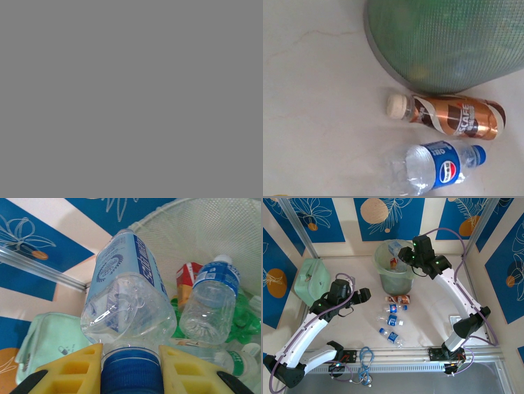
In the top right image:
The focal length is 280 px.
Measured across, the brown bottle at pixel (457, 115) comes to 50mm.
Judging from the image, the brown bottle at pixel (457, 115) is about 165mm long.
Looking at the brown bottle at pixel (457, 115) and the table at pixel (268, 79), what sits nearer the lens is the table.
